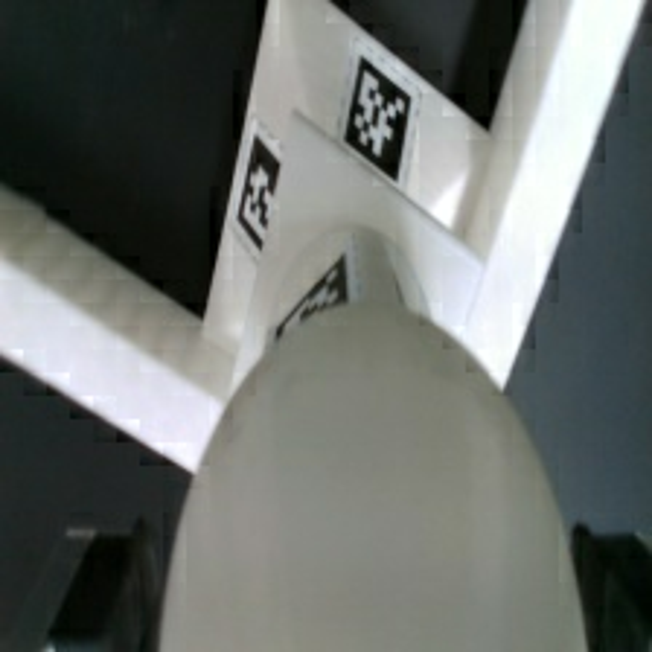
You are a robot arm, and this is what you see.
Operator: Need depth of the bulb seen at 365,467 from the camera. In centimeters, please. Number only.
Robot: 6.1
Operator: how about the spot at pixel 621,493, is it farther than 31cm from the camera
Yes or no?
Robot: no
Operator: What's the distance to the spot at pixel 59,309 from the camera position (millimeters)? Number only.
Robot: 160
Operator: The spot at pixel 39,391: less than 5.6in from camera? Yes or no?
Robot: no
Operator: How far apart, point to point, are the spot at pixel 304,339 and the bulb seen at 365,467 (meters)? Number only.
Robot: 0.017
